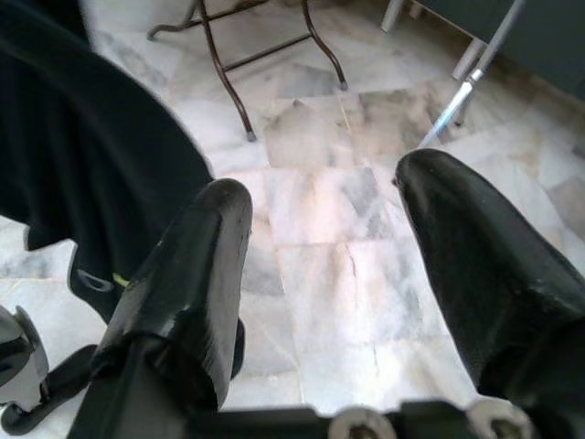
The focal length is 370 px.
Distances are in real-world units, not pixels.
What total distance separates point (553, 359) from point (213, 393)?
0.212 ft

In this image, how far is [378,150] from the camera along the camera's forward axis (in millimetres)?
1154

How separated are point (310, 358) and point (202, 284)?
31.24 inches

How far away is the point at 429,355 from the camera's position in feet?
2.748

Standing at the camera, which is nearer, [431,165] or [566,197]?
[431,165]

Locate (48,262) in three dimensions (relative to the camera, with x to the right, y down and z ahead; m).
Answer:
(-0.559, 0.106, 0.839)

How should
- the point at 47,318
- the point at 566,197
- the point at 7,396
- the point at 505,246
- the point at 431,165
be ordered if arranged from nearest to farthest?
the point at 505,246, the point at 431,165, the point at 7,396, the point at 47,318, the point at 566,197

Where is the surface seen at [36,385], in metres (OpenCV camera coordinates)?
(-0.371, 0.244, 0.530)

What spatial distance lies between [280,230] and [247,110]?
43.5 cm

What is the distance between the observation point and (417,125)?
1246 mm

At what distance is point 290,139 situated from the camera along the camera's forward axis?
43.82 inches

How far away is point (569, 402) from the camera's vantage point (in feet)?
0.205

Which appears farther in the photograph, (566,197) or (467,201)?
(566,197)

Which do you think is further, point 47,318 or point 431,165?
point 47,318

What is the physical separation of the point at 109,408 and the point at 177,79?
1.266m

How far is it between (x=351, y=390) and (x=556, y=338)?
79.7cm

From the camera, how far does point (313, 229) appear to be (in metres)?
0.966

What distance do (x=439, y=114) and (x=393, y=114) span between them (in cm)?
17.8

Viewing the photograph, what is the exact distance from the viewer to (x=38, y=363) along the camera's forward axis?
0.500 m

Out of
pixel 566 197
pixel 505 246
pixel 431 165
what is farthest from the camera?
pixel 566 197

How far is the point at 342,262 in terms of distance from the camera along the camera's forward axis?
93.0 cm

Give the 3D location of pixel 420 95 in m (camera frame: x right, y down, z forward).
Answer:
(0.460, -0.436, 1.336)

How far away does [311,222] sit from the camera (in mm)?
975
